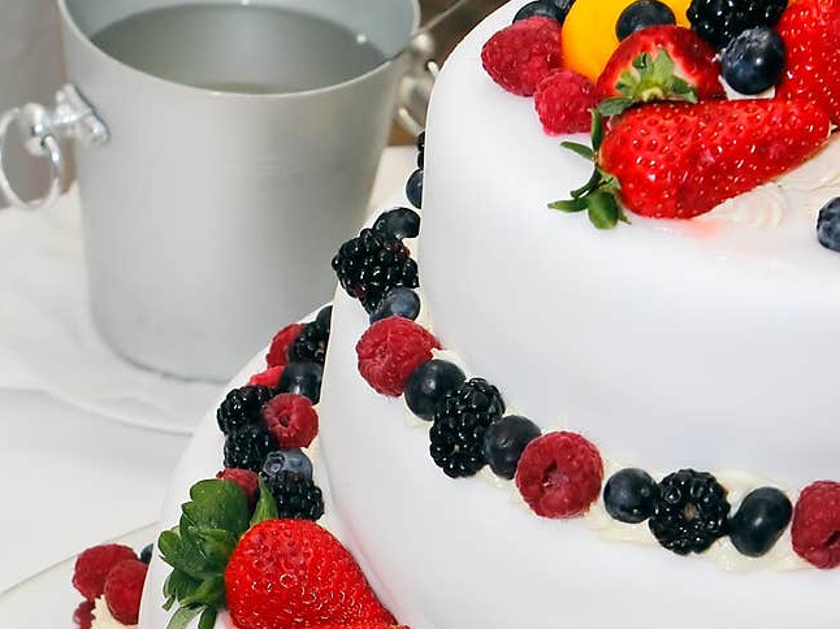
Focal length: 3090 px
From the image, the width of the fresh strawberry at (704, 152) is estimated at 3.0 cm.
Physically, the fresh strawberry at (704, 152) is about 7.6 cm in length.
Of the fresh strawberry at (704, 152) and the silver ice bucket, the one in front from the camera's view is the fresh strawberry.
